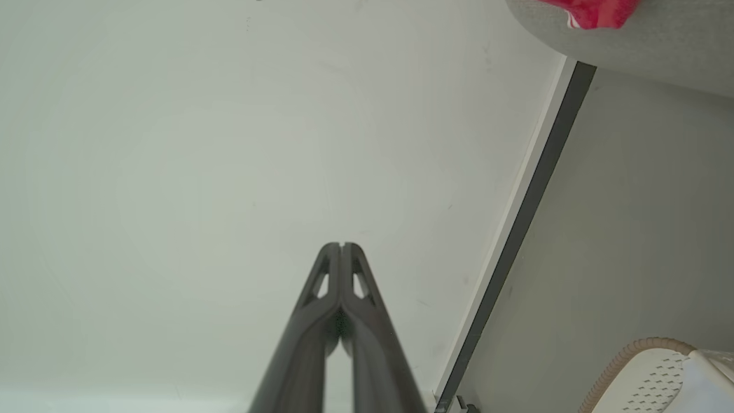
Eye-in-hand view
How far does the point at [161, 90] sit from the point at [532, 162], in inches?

27.3

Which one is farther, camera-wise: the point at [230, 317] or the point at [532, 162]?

point at [230, 317]

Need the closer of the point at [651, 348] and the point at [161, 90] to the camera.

point at [651, 348]

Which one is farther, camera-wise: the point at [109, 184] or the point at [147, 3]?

point at [109, 184]

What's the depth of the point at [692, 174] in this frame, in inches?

18.3

